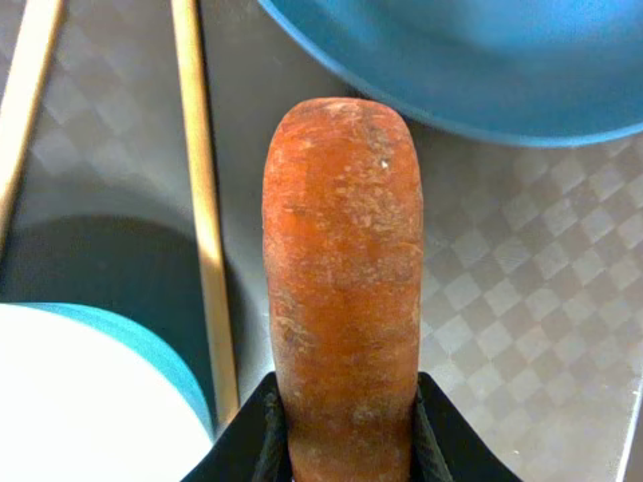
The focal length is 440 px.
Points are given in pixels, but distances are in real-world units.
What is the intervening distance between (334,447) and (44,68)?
0.15 metres

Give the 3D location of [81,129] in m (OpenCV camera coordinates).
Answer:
(-0.080, -0.037, 0.149)

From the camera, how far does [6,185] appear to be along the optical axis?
14.7cm

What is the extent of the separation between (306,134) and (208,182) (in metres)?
0.08

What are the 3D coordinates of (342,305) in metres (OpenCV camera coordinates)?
(0.004, 0.011, 0.074)

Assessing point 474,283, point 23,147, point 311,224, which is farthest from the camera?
point 474,283

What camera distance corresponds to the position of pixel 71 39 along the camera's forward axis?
146mm

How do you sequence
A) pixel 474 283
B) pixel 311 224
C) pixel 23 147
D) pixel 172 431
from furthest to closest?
pixel 474 283, pixel 23 147, pixel 172 431, pixel 311 224

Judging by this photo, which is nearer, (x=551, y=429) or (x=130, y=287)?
(x=130, y=287)

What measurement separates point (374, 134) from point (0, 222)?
0.443ft

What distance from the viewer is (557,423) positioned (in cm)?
17.8

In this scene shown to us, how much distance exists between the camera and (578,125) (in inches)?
5.23

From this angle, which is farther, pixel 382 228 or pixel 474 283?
pixel 474 283

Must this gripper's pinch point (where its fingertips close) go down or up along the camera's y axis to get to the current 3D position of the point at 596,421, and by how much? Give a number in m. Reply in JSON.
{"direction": "down", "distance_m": 0.045}

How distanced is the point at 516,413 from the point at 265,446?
149 millimetres

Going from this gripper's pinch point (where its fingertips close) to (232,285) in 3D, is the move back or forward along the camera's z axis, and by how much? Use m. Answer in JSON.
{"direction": "forward", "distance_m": 0.064}

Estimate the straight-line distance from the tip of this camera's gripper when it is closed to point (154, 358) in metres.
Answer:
0.06

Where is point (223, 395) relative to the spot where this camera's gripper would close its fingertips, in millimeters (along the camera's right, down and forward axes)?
(-41, 22, 64)

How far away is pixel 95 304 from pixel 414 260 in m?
0.12

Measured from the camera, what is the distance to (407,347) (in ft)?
0.26

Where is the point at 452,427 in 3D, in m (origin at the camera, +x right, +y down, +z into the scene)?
(0.020, 0.029, 0.066)

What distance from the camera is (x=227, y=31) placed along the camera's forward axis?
151 millimetres

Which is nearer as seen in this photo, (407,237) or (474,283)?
(407,237)

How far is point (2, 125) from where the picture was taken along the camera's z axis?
14.6cm

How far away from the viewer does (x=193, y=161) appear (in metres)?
0.15

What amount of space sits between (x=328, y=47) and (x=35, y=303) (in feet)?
0.42

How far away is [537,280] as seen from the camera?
171 millimetres
